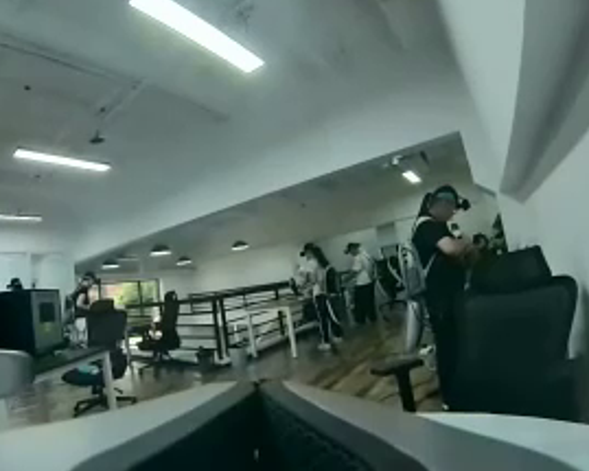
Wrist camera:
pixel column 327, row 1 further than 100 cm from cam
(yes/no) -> yes
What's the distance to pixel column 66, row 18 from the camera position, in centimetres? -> 209.7 cm
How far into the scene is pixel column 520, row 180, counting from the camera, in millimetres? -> 2120 mm
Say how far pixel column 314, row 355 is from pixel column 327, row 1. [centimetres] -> 395.6 cm
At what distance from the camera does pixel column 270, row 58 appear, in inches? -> 123.0 in
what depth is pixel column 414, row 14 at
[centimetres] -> 253.9 cm
